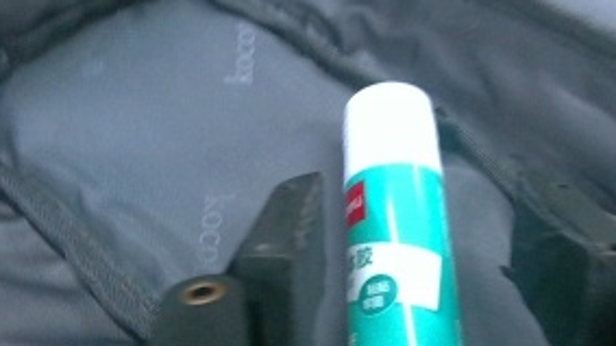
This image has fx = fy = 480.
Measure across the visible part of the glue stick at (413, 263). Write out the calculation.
True size ≈ 1.9 cm
Edge pixels: (348, 267), (451, 262)
Size in pixels = √((451 - 348)² + (267 - 262)²) = 103 px
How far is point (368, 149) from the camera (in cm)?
9.7
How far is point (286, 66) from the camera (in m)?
0.158
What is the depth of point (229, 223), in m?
0.131
